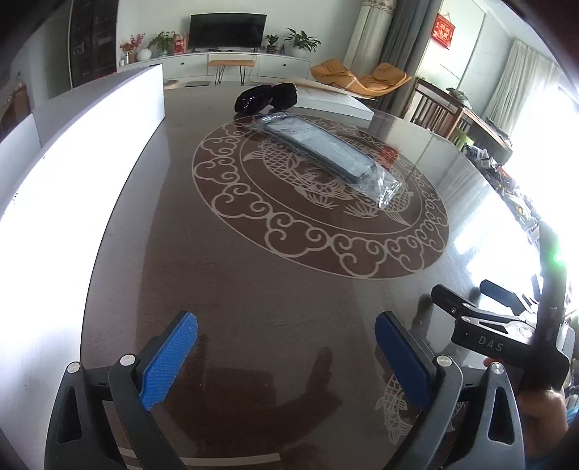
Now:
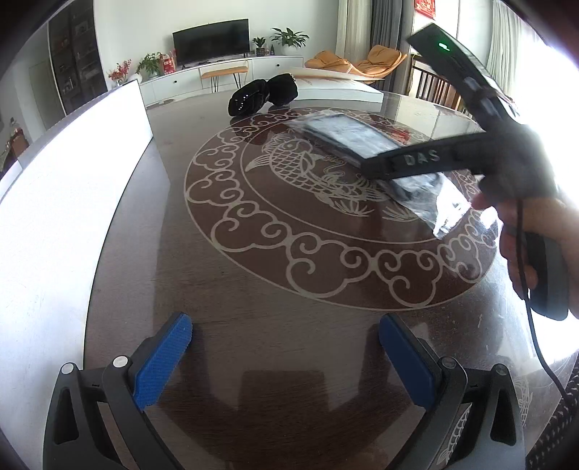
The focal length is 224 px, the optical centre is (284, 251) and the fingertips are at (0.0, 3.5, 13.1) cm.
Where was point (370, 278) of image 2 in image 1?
[326, 251]
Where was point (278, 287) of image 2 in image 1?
[257, 245]
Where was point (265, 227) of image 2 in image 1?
[253, 204]
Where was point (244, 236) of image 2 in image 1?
[236, 208]
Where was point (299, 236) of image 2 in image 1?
[277, 213]
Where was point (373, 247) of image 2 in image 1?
[332, 230]
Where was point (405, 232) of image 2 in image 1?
[359, 225]
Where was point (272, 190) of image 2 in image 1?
[262, 178]
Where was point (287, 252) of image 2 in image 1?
[267, 223]
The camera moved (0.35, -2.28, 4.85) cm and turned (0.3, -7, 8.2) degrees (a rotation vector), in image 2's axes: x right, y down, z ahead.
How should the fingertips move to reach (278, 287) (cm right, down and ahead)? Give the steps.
Same point in image 1: (257, 245)
Lens distortion: small
With the camera's turn undone = (257, 245) rotated by (-0.3, 7, -8.2) degrees = (284, 248)
Parallax in y = 248 - 287 = -39 px
Pixels from centre = 248 - 251 = -3 px
Depth = (focal length · move down - pixels from centre · move ahead) / parallax = (224 · (-2.28) - (-3) · 4.85) / (-39) = (-510.72 - (-14.55)) / (-39) = -496.17 / (-39) = 12.7 cm
Right of the camera = (x - centre x) · depth / focal length = (278 - 284) · 12.7 / 224 = -0.3 cm
Down from the camera = (y - centre y) · depth / focal length = (287 - 251) · 12.7 / 224 = 2.0 cm
Offset = (right, down, depth) - fingertips = (-0.3, 2.0, 12.7) - (0.0, 3.5, 13.1) = (-0.3, -1.5, -0.4) cm
Would closing now pinch that exact spot? maybe
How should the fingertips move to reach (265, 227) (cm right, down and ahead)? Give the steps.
Same point in image 1: (253, 204)
Lens distortion: too large to triangulate
Depth by eye ≈ 15.2 cm
Right of the camera = (x - centre x) · depth / focal length = (265 - 284) · 15.2 / 224 = -1.3 cm
Down from the camera = (y - centre y) · depth / focal length = (227 - 251) · 15.2 / 224 = -1.6 cm
Offset = (right, down, depth) - fingertips = (-1.3, -1.6, 15.2) - (0.0, 3.5, 13.1) = (-1.3, -5.1, 2.1) cm
Would closing now pinch that exact spot? no
